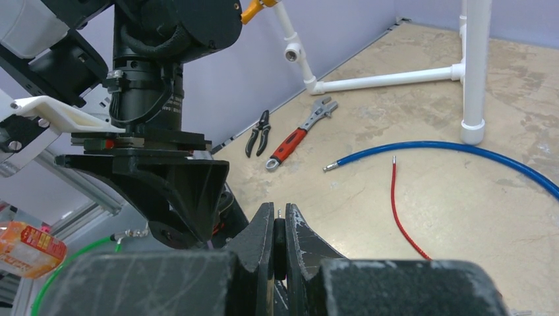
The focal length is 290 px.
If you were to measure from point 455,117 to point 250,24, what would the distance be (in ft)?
1.743

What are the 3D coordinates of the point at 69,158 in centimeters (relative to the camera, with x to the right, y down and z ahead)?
(-17.3, -0.2, 22.8)

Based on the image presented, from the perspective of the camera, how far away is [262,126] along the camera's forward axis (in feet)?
2.542

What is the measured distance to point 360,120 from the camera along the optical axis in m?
0.654

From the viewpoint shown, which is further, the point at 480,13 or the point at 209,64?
the point at 209,64

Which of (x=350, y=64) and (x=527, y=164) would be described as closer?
(x=527, y=164)

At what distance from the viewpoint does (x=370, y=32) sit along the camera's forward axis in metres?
0.917

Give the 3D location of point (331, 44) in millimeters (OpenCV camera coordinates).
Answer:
(144, -361, 874)

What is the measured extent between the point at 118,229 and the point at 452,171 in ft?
2.501

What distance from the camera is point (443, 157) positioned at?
19.98 inches

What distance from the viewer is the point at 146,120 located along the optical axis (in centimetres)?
22.4

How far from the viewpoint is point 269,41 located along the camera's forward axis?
781mm

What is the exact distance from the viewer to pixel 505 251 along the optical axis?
0.378 m

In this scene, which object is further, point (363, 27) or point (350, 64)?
point (363, 27)

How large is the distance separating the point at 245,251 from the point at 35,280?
3.014 feet

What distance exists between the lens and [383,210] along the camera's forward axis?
48.6 cm

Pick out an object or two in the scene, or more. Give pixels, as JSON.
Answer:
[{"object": "thin key", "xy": [279, 212]}]

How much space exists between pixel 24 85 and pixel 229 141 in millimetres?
506
